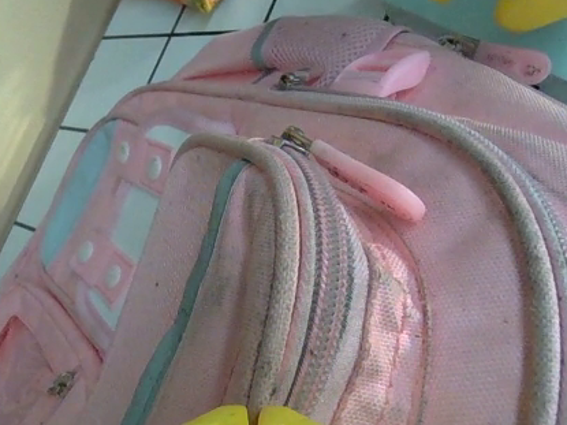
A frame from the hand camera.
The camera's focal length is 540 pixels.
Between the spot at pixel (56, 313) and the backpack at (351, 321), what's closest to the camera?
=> the backpack at (351, 321)
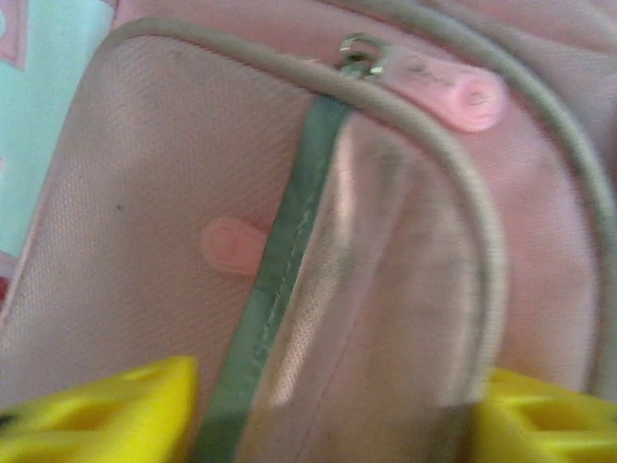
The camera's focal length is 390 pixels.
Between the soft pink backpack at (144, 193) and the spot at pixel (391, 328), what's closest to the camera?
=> the spot at pixel (391, 328)
